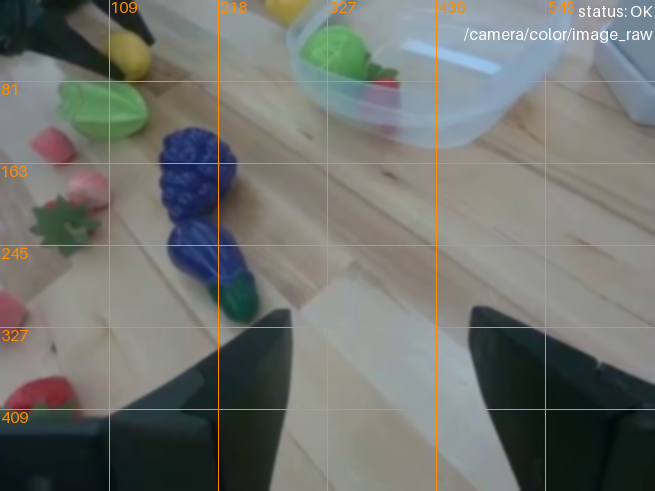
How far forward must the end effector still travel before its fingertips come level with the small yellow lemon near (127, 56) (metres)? 0.323m
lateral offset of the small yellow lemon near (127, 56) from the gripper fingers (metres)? 0.197m to the left
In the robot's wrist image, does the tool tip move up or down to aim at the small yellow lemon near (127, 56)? up
